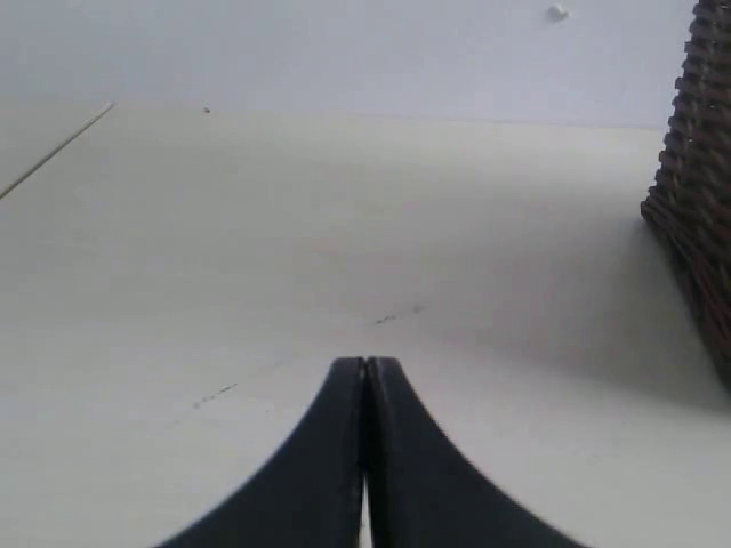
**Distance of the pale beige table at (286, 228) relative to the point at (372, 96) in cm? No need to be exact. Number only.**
26

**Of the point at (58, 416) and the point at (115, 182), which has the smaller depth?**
point at (58, 416)

